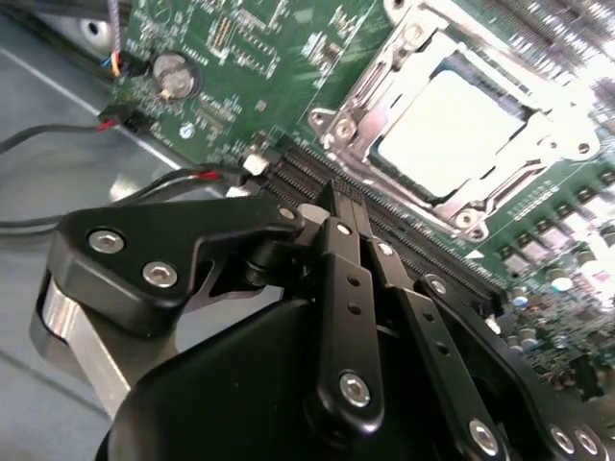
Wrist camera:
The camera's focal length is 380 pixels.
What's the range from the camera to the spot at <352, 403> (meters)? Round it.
0.06 m

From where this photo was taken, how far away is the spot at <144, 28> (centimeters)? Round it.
17 cm

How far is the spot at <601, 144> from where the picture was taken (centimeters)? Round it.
15 cm

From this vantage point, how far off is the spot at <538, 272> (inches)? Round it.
7 in

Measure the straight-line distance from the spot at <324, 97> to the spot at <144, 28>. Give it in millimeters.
88 mm

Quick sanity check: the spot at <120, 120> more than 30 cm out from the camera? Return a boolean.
False

